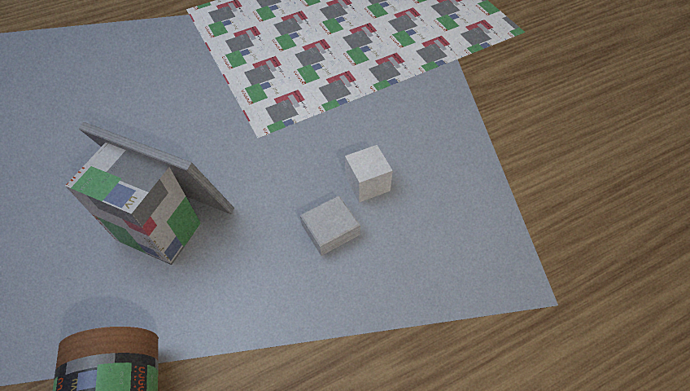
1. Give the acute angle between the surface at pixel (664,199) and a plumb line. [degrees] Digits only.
90
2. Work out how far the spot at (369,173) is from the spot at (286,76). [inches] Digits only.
6.2
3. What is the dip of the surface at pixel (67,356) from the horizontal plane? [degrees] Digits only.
26
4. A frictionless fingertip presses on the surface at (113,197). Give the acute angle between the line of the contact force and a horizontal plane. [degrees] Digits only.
90
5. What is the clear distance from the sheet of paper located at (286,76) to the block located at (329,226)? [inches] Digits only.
3.8
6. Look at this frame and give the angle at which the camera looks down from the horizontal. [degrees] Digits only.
57
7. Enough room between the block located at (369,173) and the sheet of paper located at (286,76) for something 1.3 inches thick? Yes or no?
yes
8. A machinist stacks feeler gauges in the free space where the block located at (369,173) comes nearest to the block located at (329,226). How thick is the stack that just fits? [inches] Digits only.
0.6
